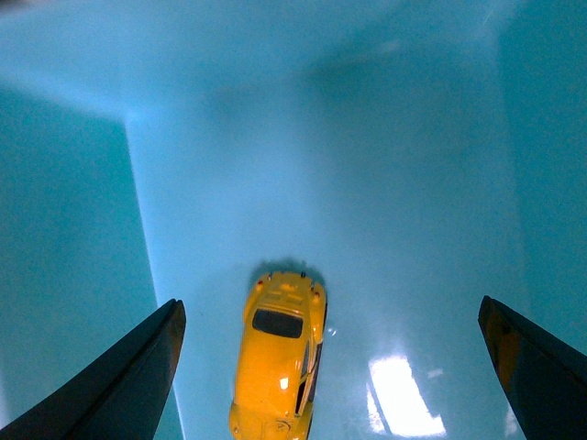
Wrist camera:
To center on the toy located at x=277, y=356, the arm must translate left.
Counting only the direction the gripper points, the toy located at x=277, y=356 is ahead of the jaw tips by 5.1cm.
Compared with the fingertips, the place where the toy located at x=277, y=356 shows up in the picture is lower.
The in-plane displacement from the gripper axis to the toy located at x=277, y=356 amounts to 1.7cm left and 8.2cm down.
